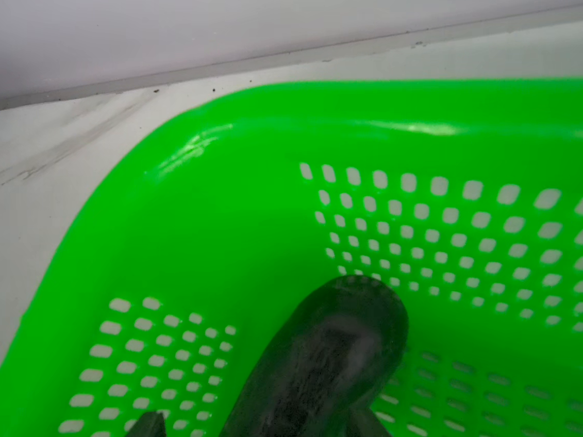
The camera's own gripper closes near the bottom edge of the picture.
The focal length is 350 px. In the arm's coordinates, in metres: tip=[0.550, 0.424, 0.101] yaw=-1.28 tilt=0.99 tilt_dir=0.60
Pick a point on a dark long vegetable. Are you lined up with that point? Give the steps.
Dark long vegetable: at (302, 399)
Spot straight below the gripper: (289, 422)
Gap right in the picture: about 0.005 m
Gap up in the picture: about 0.007 m
Picture right, in the arm's axes = (cos(yaw), sin(yaw)) = (cos(-1.28), sin(-1.28)) = (0.287, -0.958)
Picture up, in the arm's axes = (-sin(yaw), cos(yaw)) = (0.958, 0.287)
Move = gap right * picture right + gap up * picture up = 0.005 * (0.287, -0.958) + 0.007 * (0.958, 0.287) = (0.008, -0.003) m
Target = tip + move = (0.550, 0.424) + (0.008, -0.003) = (0.558, 0.421) m
Length of the move = sqrt(0.008^2 + (-0.003)^2) = 0.009 m
Lined up (within 0.02 m)? 0.009 < 0.02, so yes
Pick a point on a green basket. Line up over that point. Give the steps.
Green basket: at (351, 116)
Spot straight below the gripper: (289, 422)
Gap right in the picture: about 0.041 m
Gap up in the picture: about 0.068 m
Picture right, in the arm's axes = (cos(yaw), sin(yaw)) = (cos(-1.28), sin(-1.28)) = (0.287, -0.958)
Picture up, in the arm's axes = (-sin(yaw), cos(yaw)) = (0.958, 0.287)
Move = gap right * picture right + gap up * picture up = 0.041 * (0.287, -0.958) + 0.068 * (0.958, 0.287) = (0.077, -0.020) m
Target = tip + move = (0.550, 0.424) + (0.077, -0.020) = (0.627, 0.404) m
Length of the move = sqrt(0.077^2 + (-0.020)^2) = 0.080 m
Lined up before the move (within 0.02 m)? 0.080 >= 0.02, so no
